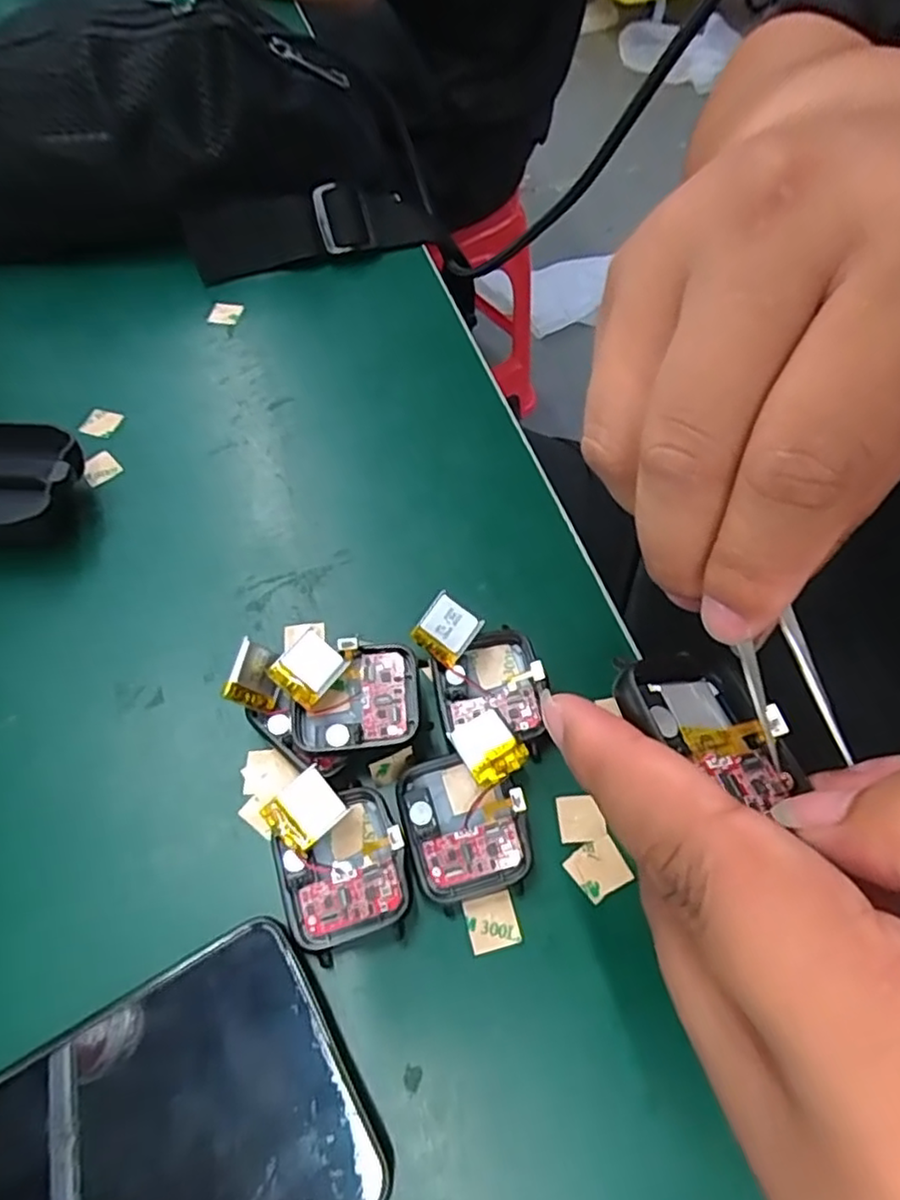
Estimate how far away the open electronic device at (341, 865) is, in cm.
20.9
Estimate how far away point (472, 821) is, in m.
0.204
